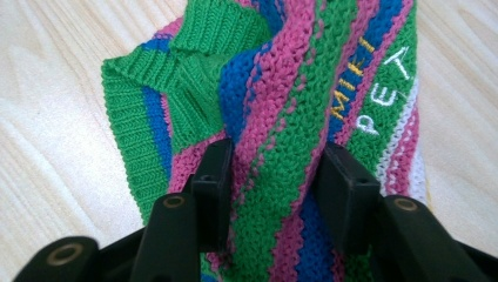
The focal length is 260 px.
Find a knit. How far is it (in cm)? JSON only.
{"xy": [281, 74], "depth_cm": 7.7}
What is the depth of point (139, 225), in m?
0.114
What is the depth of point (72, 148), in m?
0.118
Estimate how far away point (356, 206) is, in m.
0.066
